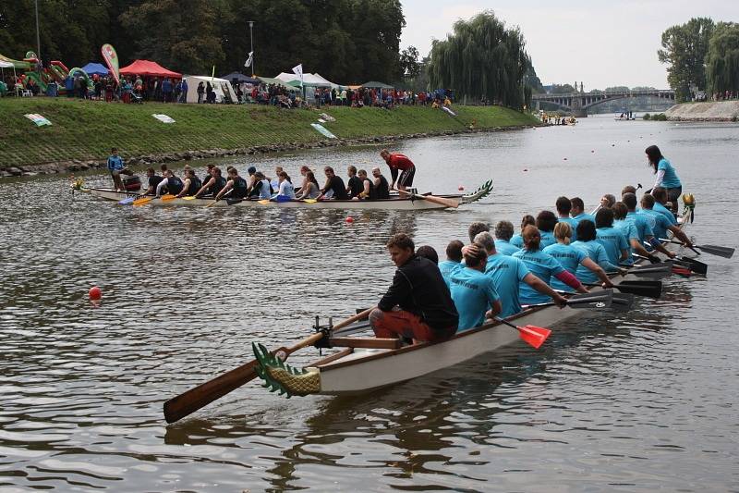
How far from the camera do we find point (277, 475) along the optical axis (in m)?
9.38

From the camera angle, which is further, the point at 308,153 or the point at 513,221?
the point at 308,153

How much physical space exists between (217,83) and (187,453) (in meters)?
69.5

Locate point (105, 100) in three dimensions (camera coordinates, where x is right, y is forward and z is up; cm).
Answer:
(-1813, 6281, 1003)

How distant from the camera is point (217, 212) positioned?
32031mm

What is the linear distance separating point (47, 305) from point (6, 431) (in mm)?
6894

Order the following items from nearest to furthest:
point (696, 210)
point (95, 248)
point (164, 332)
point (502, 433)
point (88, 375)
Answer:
point (502, 433), point (88, 375), point (164, 332), point (95, 248), point (696, 210)

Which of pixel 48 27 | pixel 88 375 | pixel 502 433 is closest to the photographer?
pixel 502 433

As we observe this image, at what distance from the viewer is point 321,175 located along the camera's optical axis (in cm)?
4641

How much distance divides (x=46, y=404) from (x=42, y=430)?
0.95 meters

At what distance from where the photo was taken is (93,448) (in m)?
10.1

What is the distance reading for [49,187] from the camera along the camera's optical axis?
136ft

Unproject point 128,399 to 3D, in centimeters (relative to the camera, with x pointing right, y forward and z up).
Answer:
(-309, 1174, -196)

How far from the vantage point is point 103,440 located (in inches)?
407

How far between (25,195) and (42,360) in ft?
86.3

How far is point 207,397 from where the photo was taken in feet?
34.8

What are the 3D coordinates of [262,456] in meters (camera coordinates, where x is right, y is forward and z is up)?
(-1.15, 9.86, -2.26)

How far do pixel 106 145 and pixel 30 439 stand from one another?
47.0m

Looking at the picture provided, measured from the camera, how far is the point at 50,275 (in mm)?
20344

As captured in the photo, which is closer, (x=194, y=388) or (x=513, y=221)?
(x=194, y=388)

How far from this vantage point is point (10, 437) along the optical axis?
10477 mm

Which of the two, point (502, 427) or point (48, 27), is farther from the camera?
point (48, 27)

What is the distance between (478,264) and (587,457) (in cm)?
365
